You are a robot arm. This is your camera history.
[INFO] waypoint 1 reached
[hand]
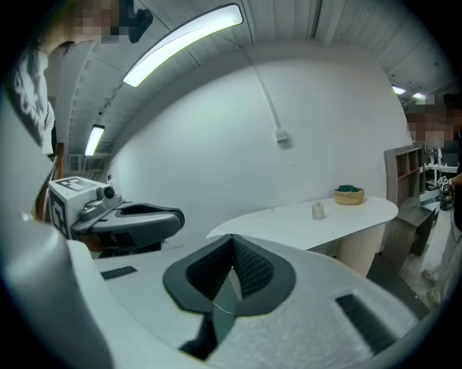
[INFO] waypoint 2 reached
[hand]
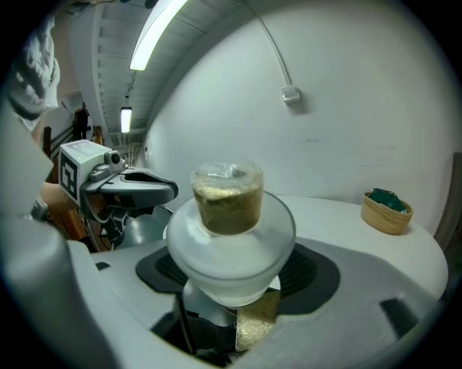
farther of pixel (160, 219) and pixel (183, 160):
pixel (160, 219)
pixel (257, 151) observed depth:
701 mm
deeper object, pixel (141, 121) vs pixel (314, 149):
pixel (141, 121)
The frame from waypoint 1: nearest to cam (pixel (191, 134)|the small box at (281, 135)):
the small box at (281, 135)
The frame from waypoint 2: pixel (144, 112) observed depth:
2084 mm
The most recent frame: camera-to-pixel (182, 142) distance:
1275 mm
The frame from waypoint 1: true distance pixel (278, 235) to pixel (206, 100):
1361 mm
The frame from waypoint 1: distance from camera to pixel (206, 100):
1004 mm
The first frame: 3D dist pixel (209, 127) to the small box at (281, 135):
692 mm
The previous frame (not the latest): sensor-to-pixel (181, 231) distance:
1240 mm
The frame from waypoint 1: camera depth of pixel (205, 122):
1026 mm
